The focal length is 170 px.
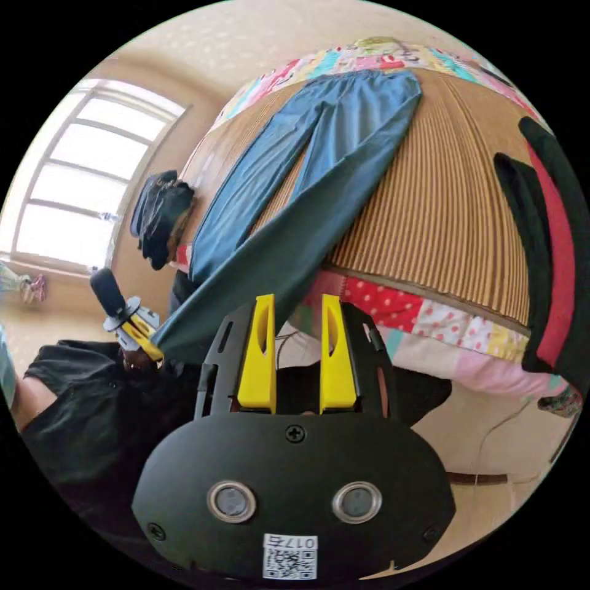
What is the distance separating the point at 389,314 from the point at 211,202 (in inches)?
23.19

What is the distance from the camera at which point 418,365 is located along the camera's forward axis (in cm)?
18.3

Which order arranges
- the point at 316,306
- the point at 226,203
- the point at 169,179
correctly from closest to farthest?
the point at 316,306, the point at 226,203, the point at 169,179

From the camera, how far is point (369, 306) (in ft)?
0.733

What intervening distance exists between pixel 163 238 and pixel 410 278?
2.626 feet

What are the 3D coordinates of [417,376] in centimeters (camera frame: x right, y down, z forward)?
(16.3, 9.9, 18.5)

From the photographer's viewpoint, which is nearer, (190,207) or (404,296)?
(404,296)

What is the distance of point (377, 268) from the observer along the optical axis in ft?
0.704

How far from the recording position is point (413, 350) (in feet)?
0.622

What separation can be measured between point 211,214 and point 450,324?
62.1 cm

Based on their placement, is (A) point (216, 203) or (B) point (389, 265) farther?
(A) point (216, 203)

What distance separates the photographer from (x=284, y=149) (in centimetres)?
32.7

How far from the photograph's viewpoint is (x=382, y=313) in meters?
0.213

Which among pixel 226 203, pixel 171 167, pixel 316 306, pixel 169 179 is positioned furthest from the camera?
pixel 171 167

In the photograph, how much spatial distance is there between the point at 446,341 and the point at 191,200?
2.867 feet

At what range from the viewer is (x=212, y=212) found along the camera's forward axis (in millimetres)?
459

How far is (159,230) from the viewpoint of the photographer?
517 millimetres

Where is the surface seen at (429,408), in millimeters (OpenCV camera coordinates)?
(197, 157, 181)

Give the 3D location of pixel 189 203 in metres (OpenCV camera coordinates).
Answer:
(-0.431, -0.400, 0.559)

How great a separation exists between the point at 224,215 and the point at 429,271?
473 millimetres

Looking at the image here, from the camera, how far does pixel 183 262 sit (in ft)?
1.870

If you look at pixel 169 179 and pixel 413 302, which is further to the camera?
pixel 169 179

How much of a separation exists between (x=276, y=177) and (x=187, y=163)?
115.5 cm
